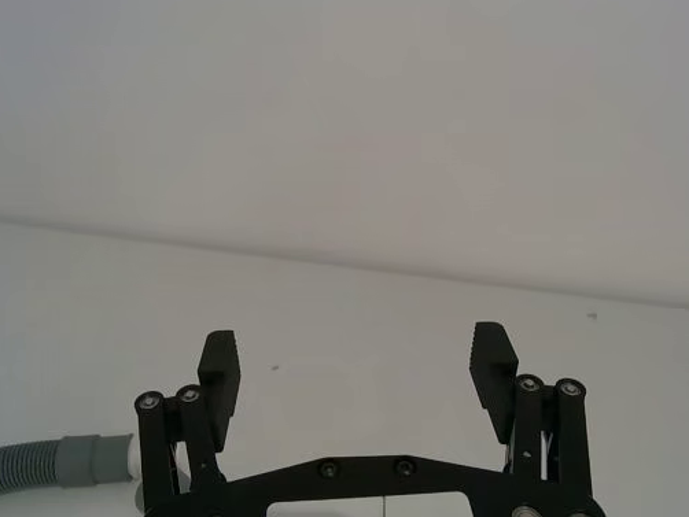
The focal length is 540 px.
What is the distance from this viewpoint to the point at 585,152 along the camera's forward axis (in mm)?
402

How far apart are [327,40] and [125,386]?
0.278 metres

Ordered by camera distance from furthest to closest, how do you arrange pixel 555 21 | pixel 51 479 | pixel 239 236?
1. pixel 239 236
2. pixel 555 21
3. pixel 51 479

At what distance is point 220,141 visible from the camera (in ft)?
1.494

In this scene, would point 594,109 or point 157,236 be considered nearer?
point 594,109

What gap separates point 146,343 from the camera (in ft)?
1.241

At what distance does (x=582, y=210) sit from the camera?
0.425 m

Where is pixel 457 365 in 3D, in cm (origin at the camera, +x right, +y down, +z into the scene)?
(7.9, 7.5, 37.6)

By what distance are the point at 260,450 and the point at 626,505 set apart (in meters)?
0.204

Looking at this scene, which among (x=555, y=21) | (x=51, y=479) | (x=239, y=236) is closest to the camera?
(x=51, y=479)

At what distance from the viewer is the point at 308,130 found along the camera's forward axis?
17.13 inches

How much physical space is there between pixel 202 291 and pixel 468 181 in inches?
9.10

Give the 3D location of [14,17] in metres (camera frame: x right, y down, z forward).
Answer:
(-0.262, -0.191, 0.429)

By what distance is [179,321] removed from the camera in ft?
1.316

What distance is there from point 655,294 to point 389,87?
0.283 m

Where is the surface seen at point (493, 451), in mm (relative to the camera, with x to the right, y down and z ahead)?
(88, 114, 313)

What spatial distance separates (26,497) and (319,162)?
12.04 inches

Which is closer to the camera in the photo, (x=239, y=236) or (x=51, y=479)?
(x=51, y=479)

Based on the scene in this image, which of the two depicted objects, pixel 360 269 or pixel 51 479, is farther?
pixel 360 269

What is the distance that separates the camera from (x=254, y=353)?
375 millimetres

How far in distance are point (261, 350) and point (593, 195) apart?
0.277 metres

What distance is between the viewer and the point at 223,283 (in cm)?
45.3

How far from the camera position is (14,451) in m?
0.266
